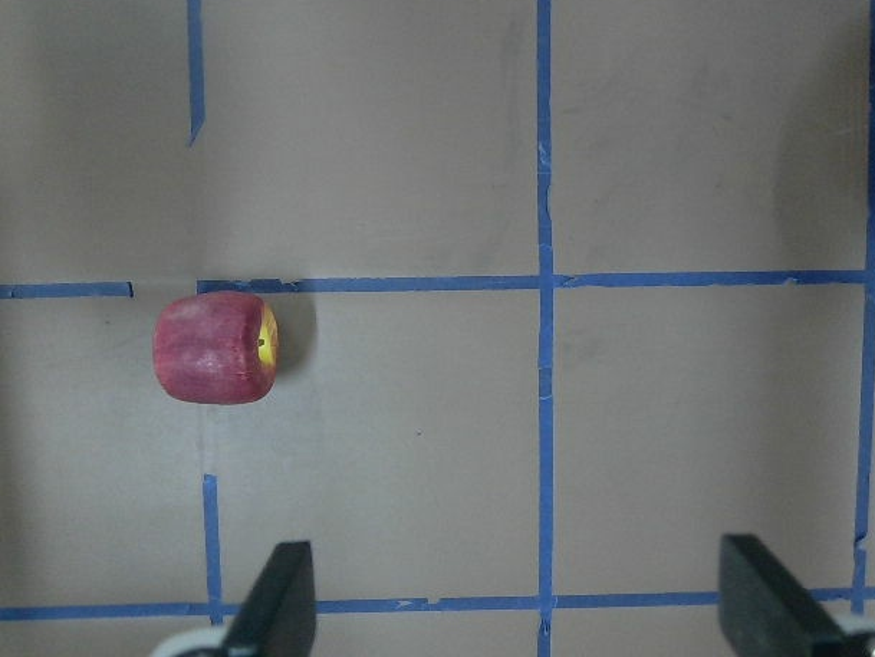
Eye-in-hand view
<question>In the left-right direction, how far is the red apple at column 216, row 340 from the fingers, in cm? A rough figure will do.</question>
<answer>left: 16 cm</answer>
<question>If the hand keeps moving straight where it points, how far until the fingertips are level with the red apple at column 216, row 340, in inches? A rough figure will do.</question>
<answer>roughly 10 in</answer>
